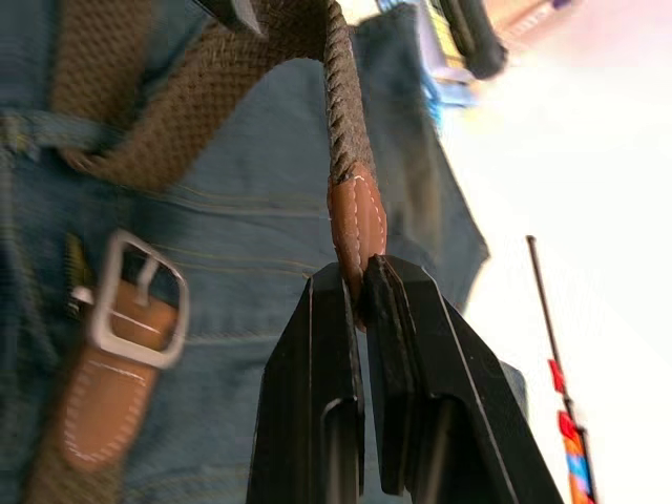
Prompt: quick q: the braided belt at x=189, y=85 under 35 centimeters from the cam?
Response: Yes.

